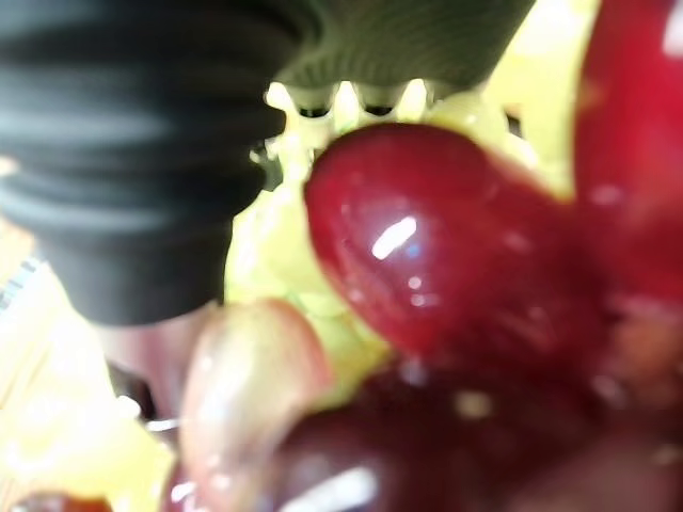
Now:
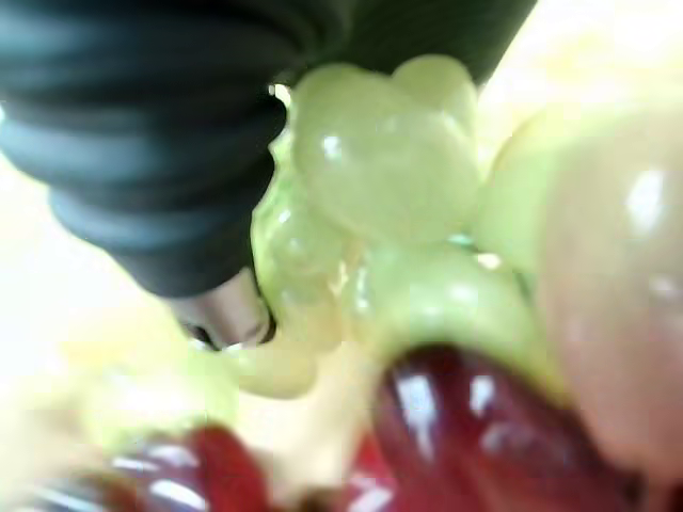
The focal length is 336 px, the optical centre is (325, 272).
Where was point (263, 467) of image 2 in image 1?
out of view
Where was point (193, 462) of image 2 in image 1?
out of view
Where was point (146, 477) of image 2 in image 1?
out of view
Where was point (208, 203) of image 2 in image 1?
on the gripper
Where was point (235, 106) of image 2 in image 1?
on the gripper
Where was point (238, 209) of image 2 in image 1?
on the gripper
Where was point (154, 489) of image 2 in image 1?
out of view
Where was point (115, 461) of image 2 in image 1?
out of view
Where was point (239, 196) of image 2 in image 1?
on the gripper
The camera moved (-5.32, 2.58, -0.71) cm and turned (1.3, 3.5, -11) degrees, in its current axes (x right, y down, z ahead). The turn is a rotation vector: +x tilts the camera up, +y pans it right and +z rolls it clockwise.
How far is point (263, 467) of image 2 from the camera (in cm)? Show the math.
In image 1: out of view, so can't triangulate
Depth by eye ≈ 11.3 cm
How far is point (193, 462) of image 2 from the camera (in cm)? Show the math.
In image 1: out of view, so can't triangulate
Depth by eye ≈ 10.8 cm
